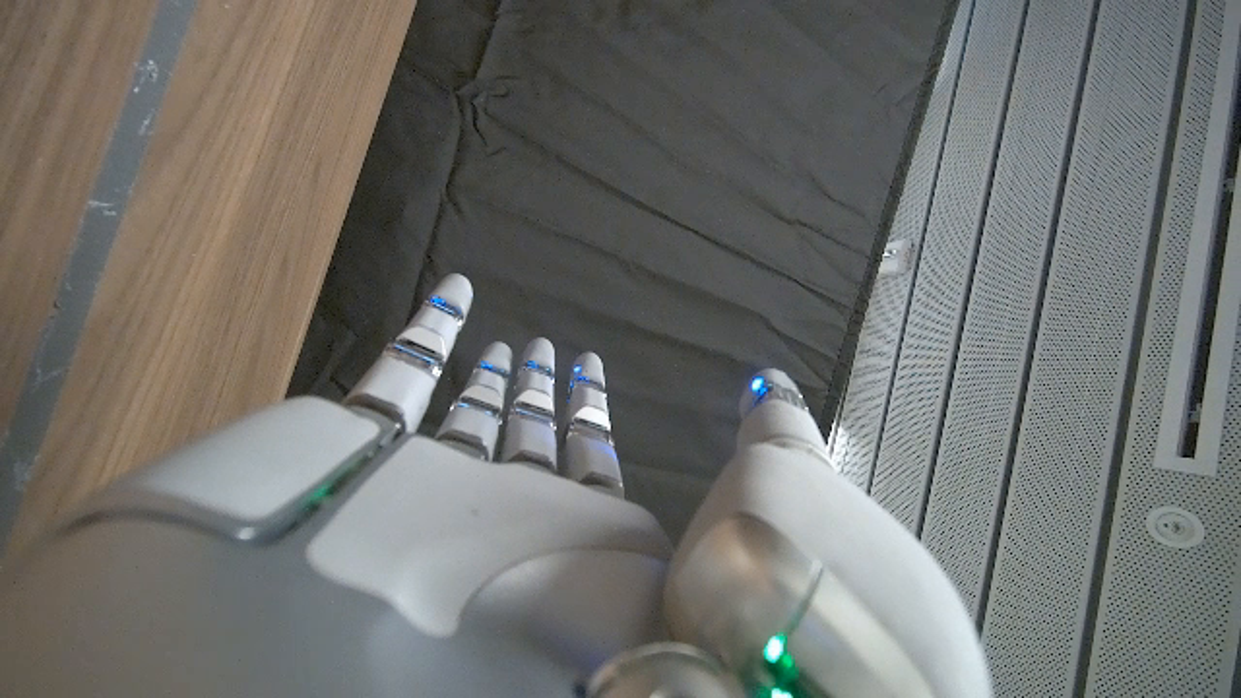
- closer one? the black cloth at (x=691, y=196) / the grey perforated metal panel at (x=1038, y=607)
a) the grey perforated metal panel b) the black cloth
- b)
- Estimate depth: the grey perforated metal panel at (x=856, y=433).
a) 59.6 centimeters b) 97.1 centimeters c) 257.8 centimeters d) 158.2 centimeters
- d)
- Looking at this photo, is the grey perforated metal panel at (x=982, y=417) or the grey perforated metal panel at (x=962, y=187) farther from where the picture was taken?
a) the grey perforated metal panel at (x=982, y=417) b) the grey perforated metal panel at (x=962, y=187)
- b)
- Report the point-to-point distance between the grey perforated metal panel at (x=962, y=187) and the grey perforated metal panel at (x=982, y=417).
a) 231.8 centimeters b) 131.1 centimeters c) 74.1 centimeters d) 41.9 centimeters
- c)
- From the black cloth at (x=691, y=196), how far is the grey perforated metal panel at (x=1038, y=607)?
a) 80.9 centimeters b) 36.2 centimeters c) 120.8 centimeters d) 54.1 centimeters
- c)
